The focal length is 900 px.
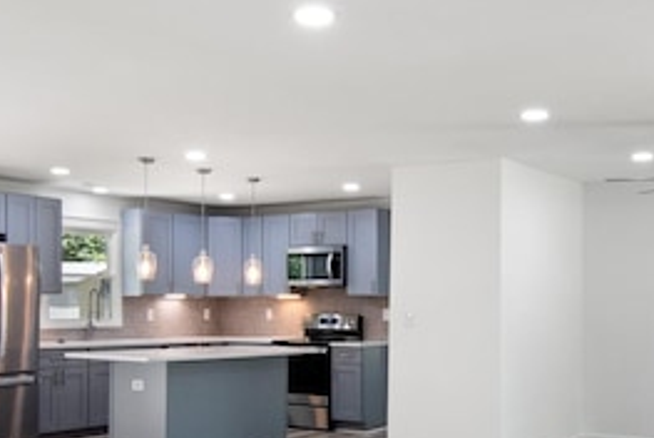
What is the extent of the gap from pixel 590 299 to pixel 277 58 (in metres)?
5.10

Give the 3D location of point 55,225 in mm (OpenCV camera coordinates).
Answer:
(-2554, 75, 8583)

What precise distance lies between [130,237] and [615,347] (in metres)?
5.10

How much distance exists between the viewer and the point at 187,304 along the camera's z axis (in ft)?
35.0

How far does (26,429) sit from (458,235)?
4020 millimetres

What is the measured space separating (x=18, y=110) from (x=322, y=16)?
258 centimetres

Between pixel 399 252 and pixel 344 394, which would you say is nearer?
pixel 399 252

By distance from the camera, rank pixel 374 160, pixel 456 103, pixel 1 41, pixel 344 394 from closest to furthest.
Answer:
1. pixel 1 41
2. pixel 456 103
3. pixel 374 160
4. pixel 344 394

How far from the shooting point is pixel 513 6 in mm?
3499

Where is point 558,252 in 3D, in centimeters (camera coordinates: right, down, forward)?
(203, 30, 783)

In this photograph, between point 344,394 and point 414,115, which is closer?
point 414,115

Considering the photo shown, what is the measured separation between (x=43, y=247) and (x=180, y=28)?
5.18 metres

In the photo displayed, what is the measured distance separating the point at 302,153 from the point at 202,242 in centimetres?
379

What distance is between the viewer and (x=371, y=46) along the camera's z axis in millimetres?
4044

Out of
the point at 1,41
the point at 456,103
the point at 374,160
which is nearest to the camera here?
the point at 1,41

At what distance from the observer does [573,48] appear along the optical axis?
4.03 m

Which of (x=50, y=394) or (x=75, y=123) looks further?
(x=50, y=394)

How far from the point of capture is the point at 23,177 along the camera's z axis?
8539mm

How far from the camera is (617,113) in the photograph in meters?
5.28

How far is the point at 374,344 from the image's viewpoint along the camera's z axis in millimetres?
9180

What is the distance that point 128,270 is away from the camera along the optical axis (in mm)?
9663

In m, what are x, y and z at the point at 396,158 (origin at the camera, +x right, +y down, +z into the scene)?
(0.54, -0.45, 6.96)

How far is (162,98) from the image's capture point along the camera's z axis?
16.8 ft
